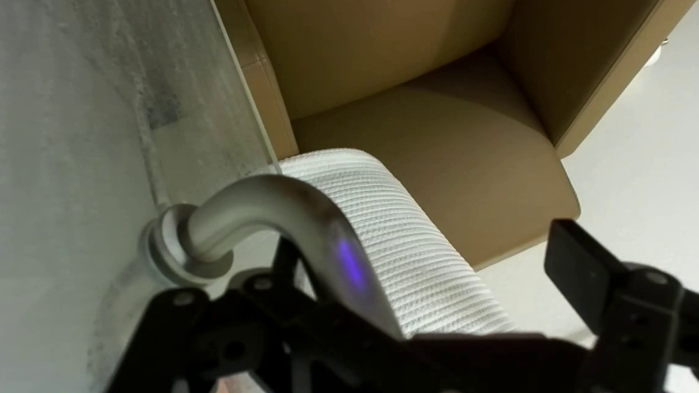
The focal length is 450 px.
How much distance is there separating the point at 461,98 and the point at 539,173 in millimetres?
238

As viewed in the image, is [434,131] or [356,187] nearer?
[356,187]

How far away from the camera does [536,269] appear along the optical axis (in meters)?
1.074

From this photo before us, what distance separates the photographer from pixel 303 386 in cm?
10.0

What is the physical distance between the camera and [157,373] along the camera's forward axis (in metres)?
0.084

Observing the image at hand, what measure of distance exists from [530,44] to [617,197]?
474 millimetres

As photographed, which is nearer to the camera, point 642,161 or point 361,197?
point 361,197

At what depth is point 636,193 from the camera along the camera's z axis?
1115 mm

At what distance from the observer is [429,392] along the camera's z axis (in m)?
0.072

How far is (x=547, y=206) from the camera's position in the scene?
3.224ft

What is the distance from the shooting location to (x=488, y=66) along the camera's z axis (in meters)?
1.023

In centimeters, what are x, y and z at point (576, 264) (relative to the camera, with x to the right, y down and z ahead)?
(7.2, 2.2, 14.2)

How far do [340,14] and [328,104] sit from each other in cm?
23.5

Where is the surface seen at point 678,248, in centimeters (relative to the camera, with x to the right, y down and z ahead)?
(78.0, 12.3, 106.8)

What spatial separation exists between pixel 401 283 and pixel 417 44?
537 mm

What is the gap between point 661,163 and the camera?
1.137m

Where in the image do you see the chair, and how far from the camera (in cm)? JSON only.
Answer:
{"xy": [452, 173], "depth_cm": 97.4}

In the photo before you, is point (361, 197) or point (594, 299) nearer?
point (594, 299)
